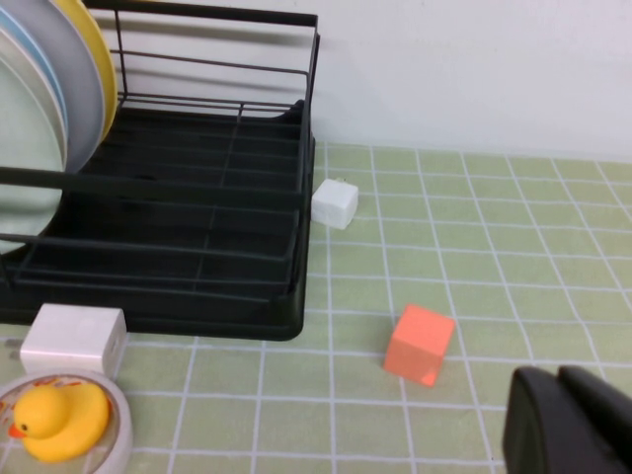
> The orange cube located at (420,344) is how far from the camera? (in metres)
0.416 m
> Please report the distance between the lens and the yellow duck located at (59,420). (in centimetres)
35.4 cm
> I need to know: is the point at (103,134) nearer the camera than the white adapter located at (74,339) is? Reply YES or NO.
NO
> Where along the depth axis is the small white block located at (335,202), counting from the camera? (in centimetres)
54.9 cm
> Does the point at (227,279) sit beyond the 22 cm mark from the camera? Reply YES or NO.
YES
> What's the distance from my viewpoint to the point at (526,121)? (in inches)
26.6 in
